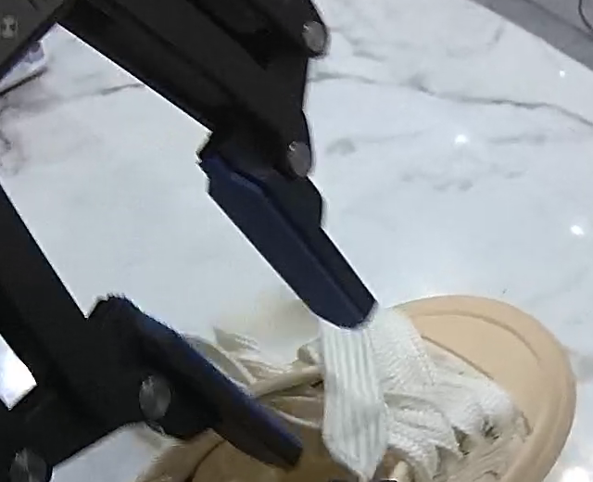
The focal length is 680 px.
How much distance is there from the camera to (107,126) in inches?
17.38

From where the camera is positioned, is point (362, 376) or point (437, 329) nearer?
point (362, 376)

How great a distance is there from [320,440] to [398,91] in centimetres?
36.4

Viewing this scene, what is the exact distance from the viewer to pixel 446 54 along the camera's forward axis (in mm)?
551

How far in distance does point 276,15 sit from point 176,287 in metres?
0.237

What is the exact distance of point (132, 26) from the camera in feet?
0.360

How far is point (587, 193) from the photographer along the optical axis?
43.7cm

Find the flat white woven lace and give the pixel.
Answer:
[360, 388]

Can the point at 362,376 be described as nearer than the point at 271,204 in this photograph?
No

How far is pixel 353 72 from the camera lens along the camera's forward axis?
0.512m

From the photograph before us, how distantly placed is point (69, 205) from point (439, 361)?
0.242 metres

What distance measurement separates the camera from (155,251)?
36.5cm

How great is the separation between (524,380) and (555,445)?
0.029 meters

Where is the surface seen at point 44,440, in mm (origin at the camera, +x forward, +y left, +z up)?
(101, 40, -30)

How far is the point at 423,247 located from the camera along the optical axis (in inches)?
15.07

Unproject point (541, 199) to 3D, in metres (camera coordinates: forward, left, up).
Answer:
(0.426, -0.156, 0.029)

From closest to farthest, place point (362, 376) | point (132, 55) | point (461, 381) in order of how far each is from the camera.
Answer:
point (132, 55) → point (362, 376) → point (461, 381)

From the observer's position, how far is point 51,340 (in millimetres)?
100
